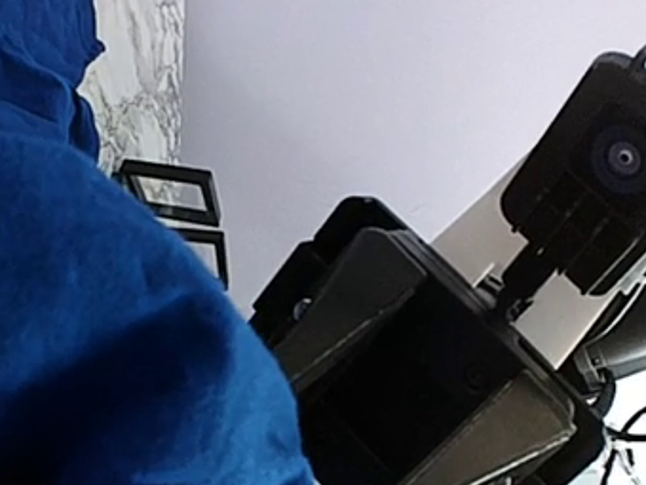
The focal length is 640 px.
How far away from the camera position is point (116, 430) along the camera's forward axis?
0.227 ft

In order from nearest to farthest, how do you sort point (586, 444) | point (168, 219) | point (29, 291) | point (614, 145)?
1. point (29, 291)
2. point (614, 145)
3. point (586, 444)
4. point (168, 219)

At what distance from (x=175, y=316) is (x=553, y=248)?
0.355 ft

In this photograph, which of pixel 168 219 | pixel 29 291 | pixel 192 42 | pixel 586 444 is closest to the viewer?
pixel 29 291

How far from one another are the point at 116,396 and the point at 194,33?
0.746 metres

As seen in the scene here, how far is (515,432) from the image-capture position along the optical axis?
136 mm

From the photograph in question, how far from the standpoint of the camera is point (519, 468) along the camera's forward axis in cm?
13.5

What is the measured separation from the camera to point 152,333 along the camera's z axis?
0.070m

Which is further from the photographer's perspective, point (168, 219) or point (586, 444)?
point (168, 219)

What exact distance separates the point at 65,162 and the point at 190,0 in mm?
758

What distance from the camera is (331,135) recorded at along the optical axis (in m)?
0.767

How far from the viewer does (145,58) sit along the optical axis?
537 millimetres

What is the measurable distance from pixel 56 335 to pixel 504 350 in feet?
0.391

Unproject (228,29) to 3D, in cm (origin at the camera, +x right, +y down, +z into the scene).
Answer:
(-11.1, -26.1, 75.2)

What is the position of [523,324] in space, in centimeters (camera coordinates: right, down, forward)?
(5.8, 2.3, 17.7)

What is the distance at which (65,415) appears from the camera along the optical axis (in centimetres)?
6.9

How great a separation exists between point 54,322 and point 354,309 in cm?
8.5

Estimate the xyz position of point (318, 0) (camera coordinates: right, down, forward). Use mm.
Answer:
(-2, -296, 752)

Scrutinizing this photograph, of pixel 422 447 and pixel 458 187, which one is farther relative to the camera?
pixel 458 187

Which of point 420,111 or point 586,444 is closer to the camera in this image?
point 586,444

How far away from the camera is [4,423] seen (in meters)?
0.065

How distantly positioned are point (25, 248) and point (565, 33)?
82.8 cm

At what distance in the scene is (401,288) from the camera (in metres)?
0.151
